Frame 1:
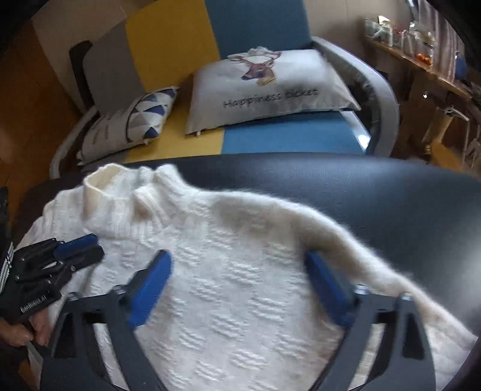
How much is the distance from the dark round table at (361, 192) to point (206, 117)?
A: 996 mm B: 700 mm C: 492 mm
C
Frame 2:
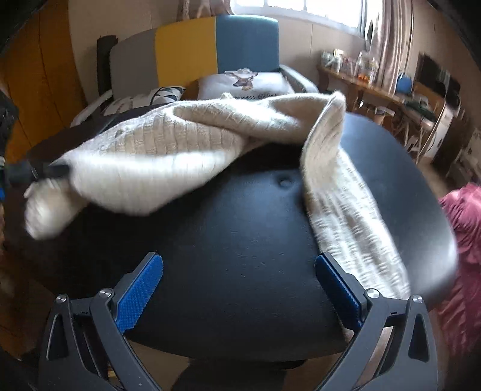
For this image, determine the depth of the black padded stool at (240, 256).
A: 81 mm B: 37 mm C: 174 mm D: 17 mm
C
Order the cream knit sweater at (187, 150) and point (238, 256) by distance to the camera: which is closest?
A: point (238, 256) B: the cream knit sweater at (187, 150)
A
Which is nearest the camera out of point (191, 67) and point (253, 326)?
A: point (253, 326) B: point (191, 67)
A
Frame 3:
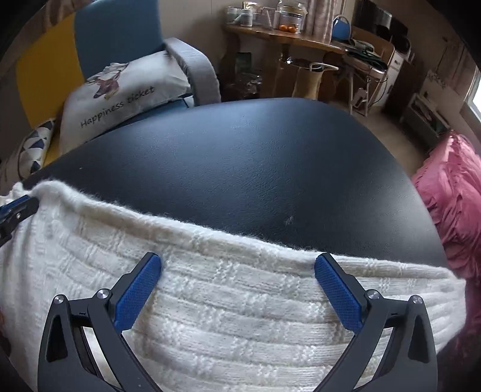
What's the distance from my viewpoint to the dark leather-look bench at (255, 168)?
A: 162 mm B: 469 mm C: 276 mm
A
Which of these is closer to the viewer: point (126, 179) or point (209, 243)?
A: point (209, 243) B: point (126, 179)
A
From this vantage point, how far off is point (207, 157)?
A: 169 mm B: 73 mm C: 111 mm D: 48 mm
A
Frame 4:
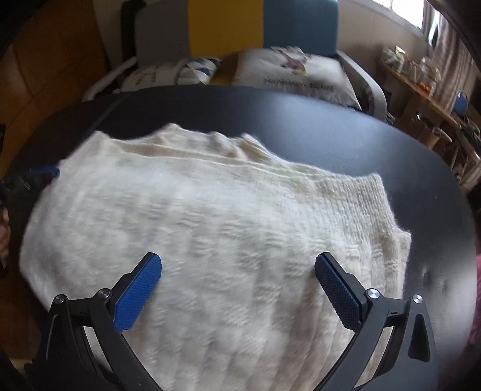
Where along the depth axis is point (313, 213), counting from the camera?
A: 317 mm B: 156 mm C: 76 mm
B
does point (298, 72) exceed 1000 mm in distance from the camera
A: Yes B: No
B
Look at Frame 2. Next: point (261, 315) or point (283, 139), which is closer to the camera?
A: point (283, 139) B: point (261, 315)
B
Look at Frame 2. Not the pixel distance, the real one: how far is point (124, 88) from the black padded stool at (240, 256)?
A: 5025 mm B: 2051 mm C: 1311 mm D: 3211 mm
C
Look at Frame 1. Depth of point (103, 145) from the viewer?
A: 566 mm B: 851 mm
A
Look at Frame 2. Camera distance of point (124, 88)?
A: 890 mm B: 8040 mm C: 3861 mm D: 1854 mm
A
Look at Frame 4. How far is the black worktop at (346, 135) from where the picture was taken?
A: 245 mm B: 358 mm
A
